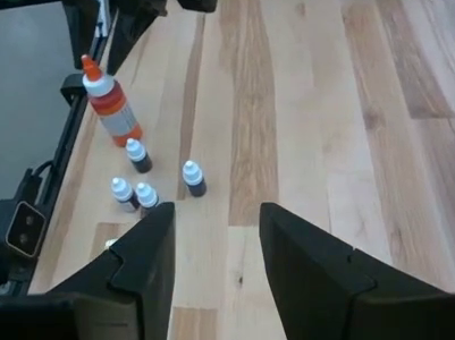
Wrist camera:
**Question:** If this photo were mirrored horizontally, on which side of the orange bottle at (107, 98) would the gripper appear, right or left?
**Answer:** left

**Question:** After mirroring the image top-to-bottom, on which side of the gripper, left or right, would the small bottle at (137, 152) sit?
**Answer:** left

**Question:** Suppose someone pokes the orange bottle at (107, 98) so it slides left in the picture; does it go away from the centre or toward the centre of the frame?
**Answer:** away from the centre

